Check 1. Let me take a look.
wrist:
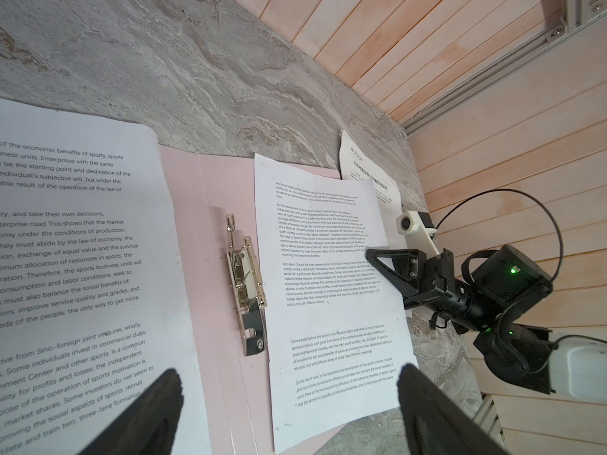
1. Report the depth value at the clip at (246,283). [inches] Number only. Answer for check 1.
10
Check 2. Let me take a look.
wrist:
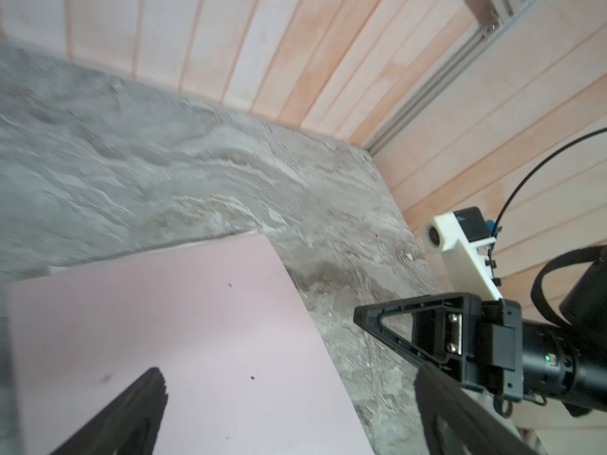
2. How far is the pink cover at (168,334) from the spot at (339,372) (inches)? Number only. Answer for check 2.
9
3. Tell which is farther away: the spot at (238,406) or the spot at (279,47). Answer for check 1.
spot at (279,47)
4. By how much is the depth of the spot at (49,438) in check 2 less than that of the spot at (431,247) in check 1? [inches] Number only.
9
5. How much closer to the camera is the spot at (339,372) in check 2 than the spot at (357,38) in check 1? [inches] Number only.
8
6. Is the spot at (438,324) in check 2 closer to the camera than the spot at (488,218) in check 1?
Yes
